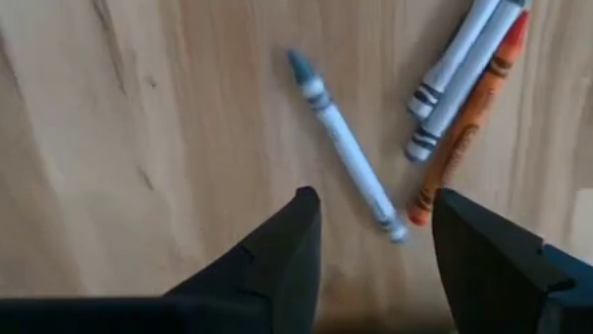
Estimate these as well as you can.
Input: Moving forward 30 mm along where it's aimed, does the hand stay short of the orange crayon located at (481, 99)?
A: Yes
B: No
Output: A: Yes
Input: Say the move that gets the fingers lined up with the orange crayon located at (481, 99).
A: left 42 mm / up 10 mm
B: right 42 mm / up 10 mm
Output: B: right 42 mm / up 10 mm
